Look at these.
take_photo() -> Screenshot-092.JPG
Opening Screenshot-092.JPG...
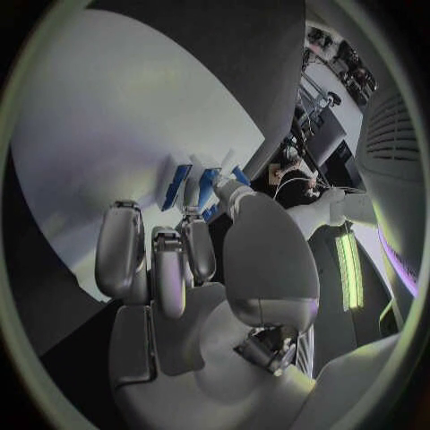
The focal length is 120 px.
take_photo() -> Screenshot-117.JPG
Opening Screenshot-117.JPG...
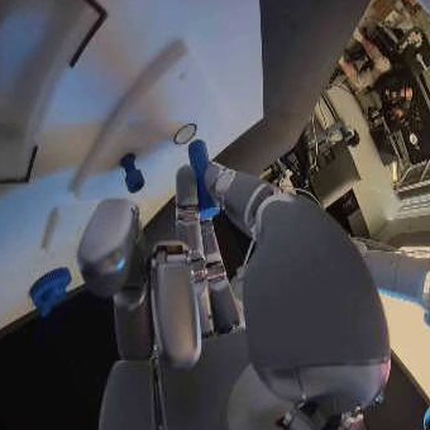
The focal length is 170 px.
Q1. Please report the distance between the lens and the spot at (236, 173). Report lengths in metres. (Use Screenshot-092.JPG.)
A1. Roughly 0.24 m.

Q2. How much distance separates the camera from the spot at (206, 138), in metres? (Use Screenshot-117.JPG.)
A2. Approximately 0.18 m.

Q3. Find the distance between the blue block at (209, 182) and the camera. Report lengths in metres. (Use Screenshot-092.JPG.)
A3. Close to 0.13 m.

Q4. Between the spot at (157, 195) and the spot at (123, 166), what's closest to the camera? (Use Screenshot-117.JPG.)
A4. It looks like the spot at (123, 166) is nearer.

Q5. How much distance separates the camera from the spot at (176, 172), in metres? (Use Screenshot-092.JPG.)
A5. 0.11 m or so.

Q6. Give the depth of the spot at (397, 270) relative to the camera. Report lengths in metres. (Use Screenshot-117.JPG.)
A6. I'd estimate 0.23 m.

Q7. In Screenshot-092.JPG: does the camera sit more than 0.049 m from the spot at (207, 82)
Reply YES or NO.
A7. YES

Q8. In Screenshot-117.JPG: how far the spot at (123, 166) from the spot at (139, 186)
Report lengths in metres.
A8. I get 0.02 m.

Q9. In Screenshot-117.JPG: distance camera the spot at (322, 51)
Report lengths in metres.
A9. About 0.14 m.

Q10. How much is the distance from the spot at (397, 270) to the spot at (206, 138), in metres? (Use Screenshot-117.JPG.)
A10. It's about 0.45 m.

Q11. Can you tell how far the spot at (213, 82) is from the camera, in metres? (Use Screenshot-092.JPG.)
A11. 0.07 m from the camera.

